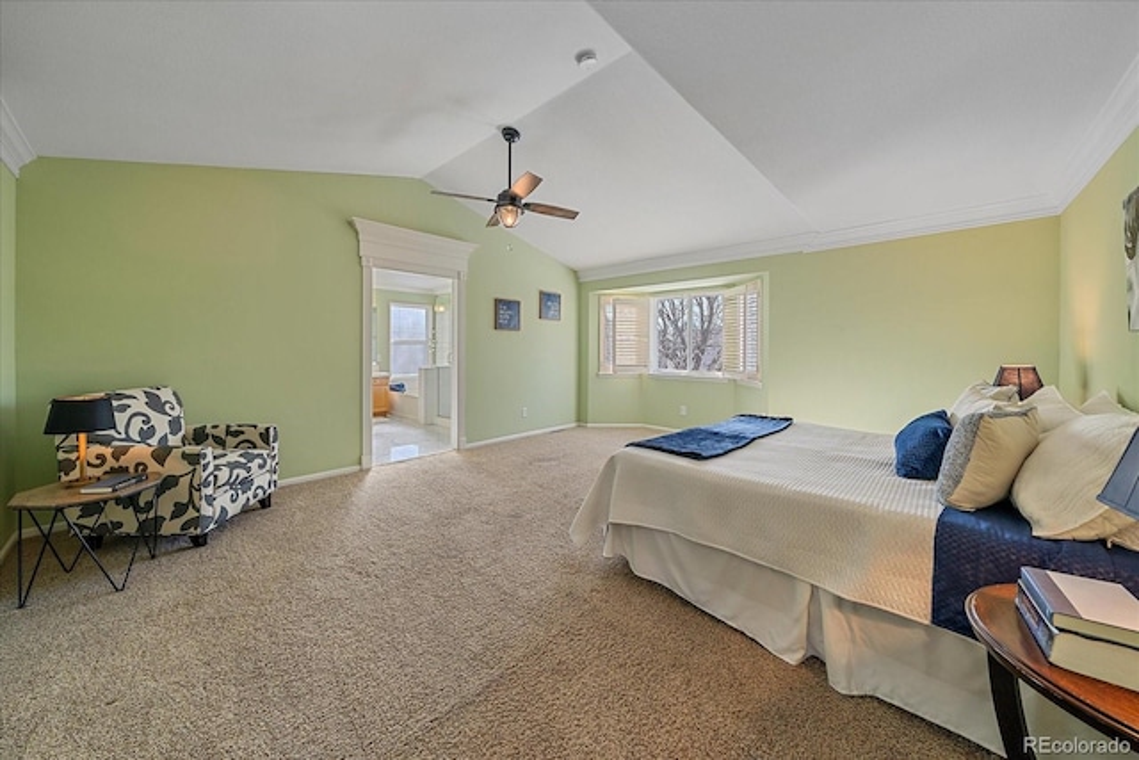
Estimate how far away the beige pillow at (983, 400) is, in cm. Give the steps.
Opposite edges: (948, 412), (1016, 387)
Physical size ≈ 39.1 cm
Size in pixels = sqrt((1016 - 948)^2 + (412 - 387)^2) = 72 px
Focal length ≈ 450 px
Depth = focal length * physical size / size in pixels = 450 * 39.1 / 72 = 244.4 cm
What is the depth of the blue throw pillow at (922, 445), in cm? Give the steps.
Opposite edges: (932, 411), (932, 480)
Physical size ≈ 30.1 cm
Size in pixels = 480 - 411 = 69 px
Depth = focal length * physical size / size in pixels = 450 * 30.1 / 69 = 196.3 cm
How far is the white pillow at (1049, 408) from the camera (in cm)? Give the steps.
Opposite edges: (1040, 435), (1081, 412)
Physical size ≈ 18.4 cm
Size in pixels = sqrt((1081 - 1040)^2 + (435 - 412)^2) = 47 px
Depth = focal length * physical size / size in pixels = 450 * 18.4 / 47 = 176.2 cm
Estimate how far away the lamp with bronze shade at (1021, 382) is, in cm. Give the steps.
Opposite edges: (992, 384), (1043, 384)
Physical size ≈ 34.4 cm
Size in pixels = 1043 - 992 = 51 px
Depth = focal length * physical size / size in pixels = 450 * 34.4 / 51 = 303.5 cm
